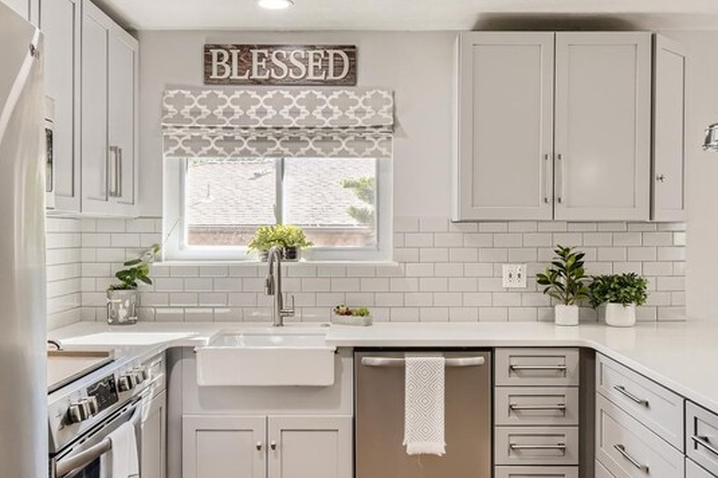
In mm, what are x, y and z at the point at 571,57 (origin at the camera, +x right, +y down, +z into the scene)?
(973, -835, 3025)

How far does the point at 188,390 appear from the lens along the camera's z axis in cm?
281

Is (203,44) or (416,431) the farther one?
(203,44)

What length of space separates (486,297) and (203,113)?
170 cm

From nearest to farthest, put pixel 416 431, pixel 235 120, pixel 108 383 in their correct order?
pixel 108 383
pixel 416 431
pixel 235 120

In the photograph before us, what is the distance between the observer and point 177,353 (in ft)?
9.24

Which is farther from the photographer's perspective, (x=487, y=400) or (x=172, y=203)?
(x=172, y=203)

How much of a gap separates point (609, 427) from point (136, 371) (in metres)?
1.79

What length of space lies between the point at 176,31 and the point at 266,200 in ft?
3.14

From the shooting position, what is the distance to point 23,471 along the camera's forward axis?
122 cm

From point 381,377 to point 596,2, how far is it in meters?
1.90

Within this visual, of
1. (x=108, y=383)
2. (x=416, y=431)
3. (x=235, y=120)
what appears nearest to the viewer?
(x=108, y=383)

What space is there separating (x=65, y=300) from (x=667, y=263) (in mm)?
2972

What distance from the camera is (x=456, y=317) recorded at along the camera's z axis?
334 cm

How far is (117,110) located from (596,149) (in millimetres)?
2203

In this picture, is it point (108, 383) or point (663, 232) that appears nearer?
point (108, 383)

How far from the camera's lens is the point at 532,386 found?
2764mm

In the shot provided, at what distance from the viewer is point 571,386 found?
2764 mm

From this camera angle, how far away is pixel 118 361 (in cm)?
225

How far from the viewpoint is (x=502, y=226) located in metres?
3.33

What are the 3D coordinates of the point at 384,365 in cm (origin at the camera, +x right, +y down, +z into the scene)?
(11, 53, 275)

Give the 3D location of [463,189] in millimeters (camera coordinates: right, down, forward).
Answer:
(482, -226, 3034)

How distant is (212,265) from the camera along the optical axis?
3.33 metres
